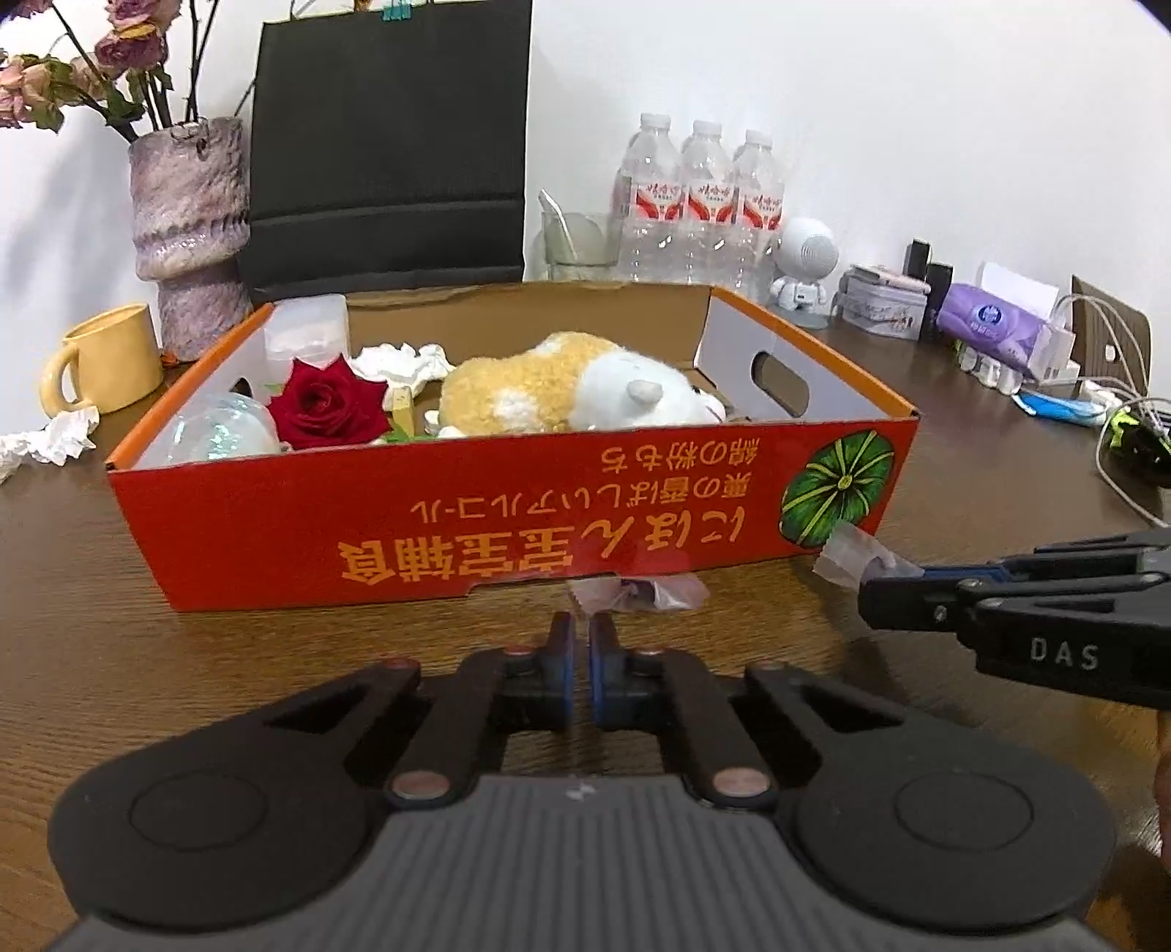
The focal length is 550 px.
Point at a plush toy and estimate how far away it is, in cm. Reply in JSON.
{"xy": [575, 381], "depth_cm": 25.8}
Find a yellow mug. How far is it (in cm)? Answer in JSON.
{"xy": [124, 375], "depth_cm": 34.0}
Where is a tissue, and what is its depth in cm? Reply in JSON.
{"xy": [404, 365], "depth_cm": 32.6}
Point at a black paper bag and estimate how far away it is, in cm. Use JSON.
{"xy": [388, 130], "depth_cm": 37.7}
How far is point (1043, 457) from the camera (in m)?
0.364
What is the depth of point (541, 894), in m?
0.042
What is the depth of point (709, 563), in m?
0.224
